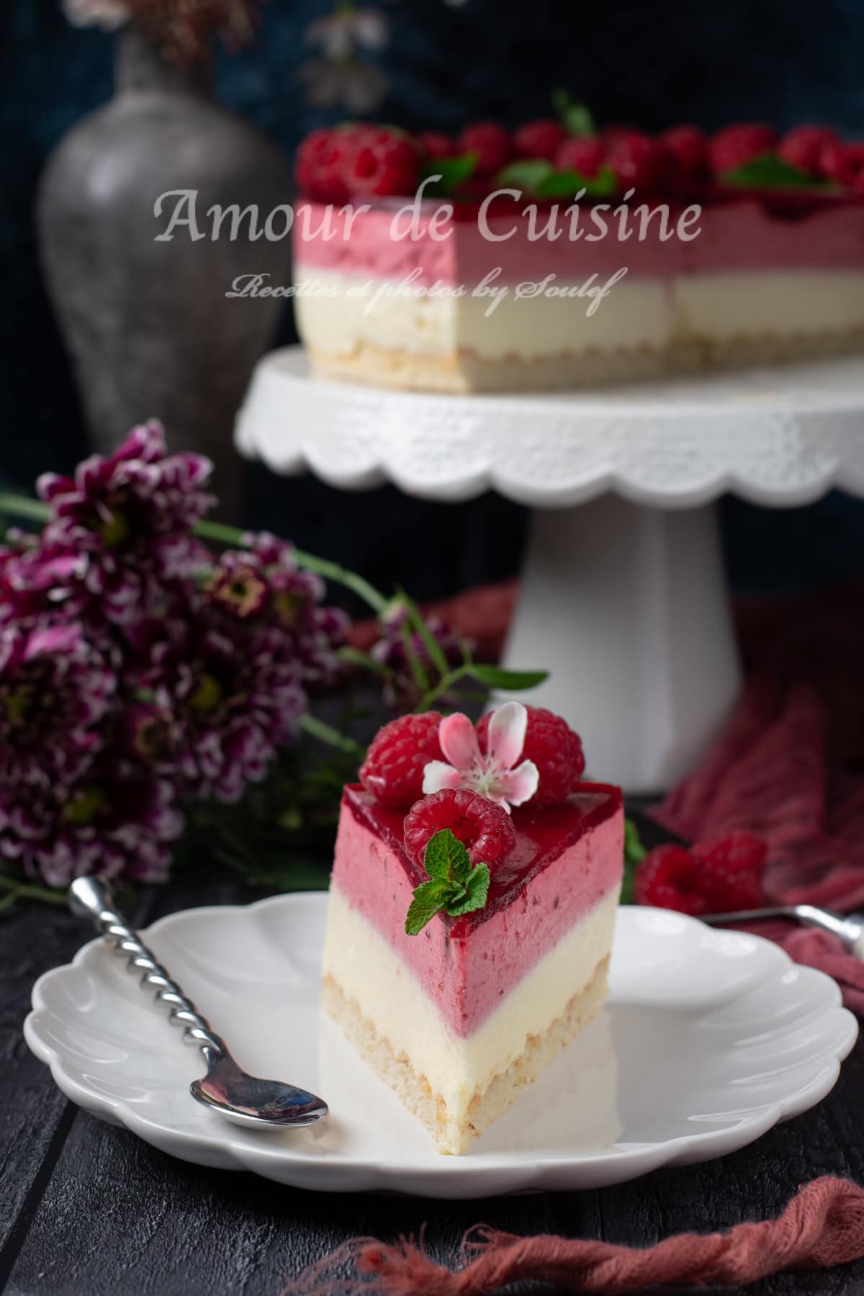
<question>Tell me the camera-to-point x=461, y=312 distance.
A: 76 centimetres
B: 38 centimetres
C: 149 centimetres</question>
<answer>A</answer>
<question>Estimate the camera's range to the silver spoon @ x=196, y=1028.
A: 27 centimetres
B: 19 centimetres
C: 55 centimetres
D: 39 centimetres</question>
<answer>C</answer>
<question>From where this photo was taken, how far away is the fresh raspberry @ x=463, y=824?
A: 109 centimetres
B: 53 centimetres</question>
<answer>B</answer>
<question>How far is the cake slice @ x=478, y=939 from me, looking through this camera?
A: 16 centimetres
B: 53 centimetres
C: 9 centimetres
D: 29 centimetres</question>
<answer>B</answer>
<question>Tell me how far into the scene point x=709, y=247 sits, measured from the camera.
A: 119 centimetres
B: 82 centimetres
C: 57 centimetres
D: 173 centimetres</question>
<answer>B</answer>
